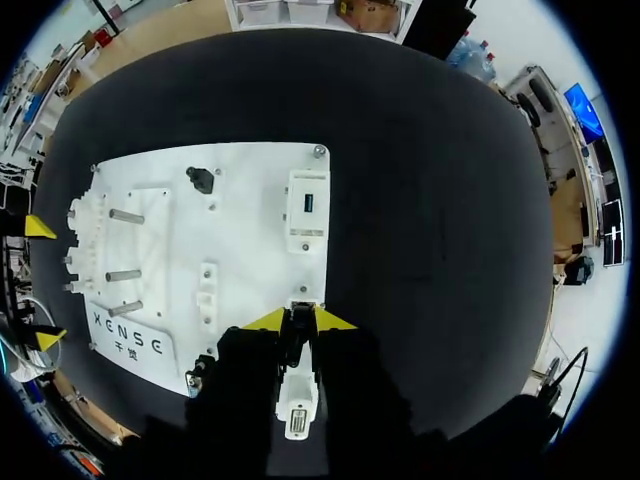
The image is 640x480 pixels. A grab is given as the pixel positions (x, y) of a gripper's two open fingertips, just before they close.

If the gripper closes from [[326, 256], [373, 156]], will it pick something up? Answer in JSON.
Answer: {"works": false, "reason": "slips"}

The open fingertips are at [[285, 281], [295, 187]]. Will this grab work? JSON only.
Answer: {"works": false, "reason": "finger_hits_object"}

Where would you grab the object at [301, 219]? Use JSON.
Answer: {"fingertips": [[274, 208], [341, 210]]}

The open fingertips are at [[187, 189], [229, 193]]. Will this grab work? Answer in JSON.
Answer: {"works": true}

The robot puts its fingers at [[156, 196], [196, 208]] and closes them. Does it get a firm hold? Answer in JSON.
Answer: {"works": false, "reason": "misses"}

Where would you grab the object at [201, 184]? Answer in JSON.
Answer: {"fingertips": [[204, 202], [214, 170]]}

